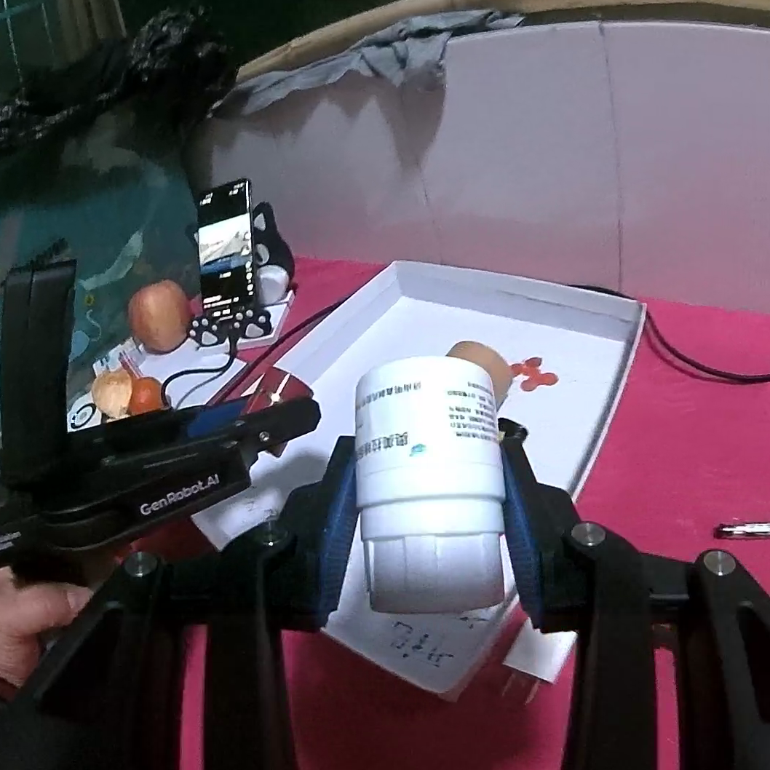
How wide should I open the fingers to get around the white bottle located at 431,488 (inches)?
Something like 1.3 in.
